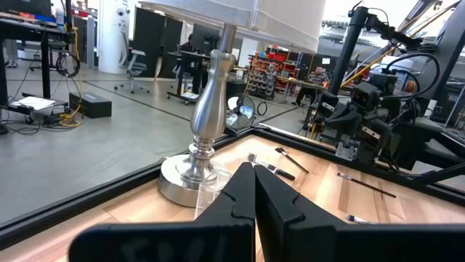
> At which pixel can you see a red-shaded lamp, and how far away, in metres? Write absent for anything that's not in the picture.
absent
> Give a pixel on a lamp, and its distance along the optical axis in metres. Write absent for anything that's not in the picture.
(x=205, y=124), 0.38 m
